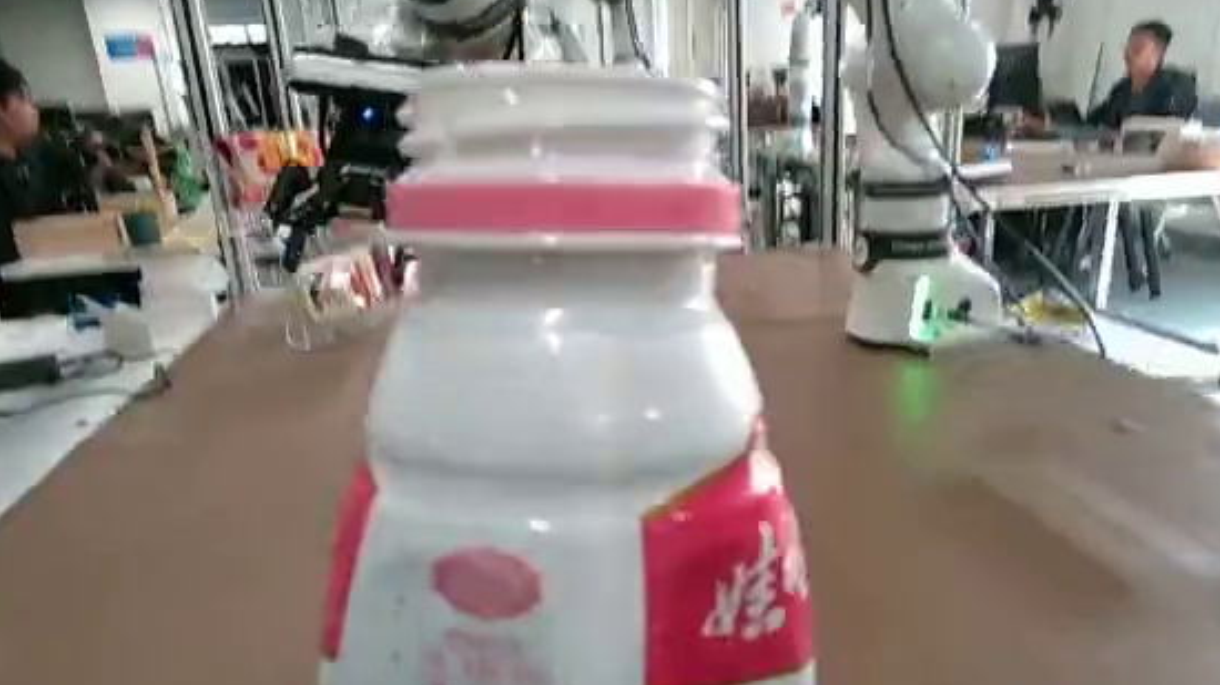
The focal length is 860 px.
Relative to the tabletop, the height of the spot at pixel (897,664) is 0 centimetres.
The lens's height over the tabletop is 33 centimetres.
